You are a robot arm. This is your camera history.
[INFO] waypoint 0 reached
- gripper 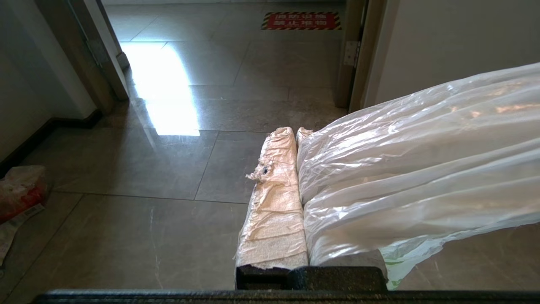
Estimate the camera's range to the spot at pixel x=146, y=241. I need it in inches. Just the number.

32.1

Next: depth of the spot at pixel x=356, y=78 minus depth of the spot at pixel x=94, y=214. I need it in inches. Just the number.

7.3

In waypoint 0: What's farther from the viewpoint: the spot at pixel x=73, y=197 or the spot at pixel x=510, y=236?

spot at pixel x=73, y=197

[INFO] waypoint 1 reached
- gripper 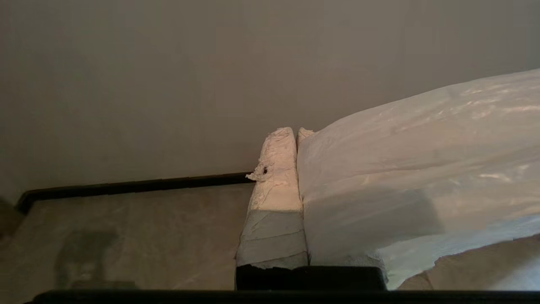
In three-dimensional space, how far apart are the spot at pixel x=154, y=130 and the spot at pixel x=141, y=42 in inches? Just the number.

10.1

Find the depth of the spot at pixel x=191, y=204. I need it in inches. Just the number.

35.7

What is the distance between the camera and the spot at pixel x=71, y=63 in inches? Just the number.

24.5

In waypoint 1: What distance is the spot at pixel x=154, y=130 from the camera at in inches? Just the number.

30.8

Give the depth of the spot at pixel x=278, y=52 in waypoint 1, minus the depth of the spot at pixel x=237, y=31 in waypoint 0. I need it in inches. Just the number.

-55.3

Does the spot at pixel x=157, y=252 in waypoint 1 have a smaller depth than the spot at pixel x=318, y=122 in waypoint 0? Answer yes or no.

Yes

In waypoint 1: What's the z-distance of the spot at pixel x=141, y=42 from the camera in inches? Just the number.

23.8

